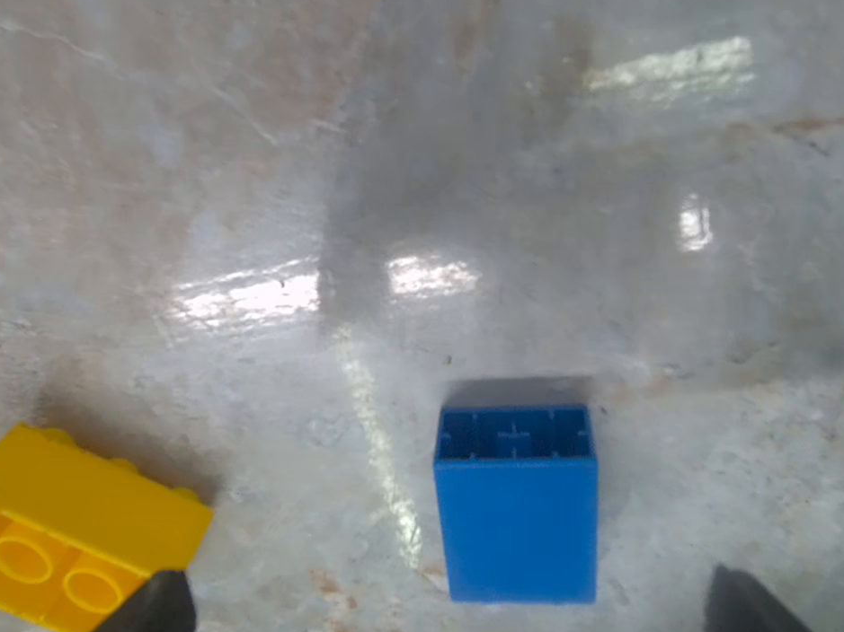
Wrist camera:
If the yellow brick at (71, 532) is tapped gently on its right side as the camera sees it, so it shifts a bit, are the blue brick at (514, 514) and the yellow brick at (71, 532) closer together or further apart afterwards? further apart
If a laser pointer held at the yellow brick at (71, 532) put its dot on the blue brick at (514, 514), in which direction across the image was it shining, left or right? right
